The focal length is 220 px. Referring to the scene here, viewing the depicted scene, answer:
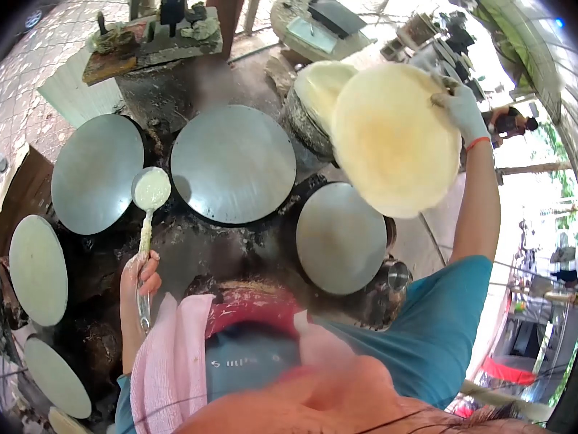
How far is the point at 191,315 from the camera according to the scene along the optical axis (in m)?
0.30

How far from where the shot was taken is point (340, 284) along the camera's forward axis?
725 mm

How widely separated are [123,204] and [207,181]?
0.27m

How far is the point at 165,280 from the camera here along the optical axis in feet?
3.80

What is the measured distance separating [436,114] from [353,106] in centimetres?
23.5

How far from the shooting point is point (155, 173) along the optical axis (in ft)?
1.35

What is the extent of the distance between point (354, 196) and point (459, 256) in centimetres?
51.4

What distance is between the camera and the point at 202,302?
343 mm

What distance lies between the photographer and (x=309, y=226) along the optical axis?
0.68 m

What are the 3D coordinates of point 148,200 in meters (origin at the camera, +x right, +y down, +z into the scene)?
(-0.298, -0.040, 0.404)

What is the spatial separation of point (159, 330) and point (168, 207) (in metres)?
0.60

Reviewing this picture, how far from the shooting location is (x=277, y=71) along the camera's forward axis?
138.6cm

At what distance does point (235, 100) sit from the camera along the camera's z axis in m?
1.42

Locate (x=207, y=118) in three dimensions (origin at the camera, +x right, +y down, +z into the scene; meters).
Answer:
(-0.256, -0.317, 0.624)

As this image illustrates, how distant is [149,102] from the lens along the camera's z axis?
639mm

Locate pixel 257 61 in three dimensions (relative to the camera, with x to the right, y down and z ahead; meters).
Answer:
(-0.250, -1.256, 1.467)

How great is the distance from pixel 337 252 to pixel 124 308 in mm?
622
